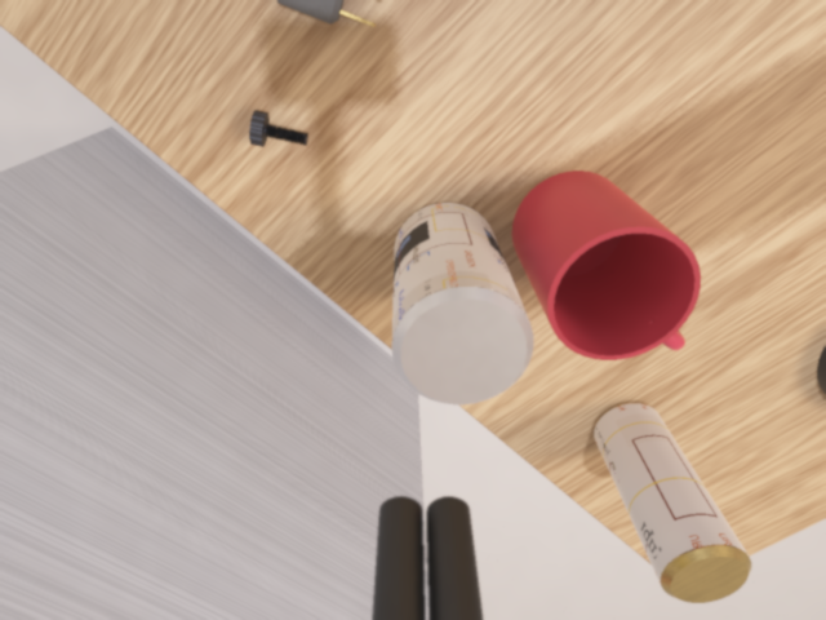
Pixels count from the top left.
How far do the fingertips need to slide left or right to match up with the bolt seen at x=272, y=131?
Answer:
From here, 0.081 m left.
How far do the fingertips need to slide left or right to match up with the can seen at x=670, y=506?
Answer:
From here, 0.159 m right.
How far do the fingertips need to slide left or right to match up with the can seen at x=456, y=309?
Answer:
From here, 0.016 m right.
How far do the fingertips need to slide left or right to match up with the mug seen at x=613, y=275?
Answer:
From here, 0.125 m right.
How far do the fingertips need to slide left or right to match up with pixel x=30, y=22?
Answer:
From here, 0.204 m left.
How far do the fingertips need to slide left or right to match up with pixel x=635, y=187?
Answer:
From here, 0.137 m right.
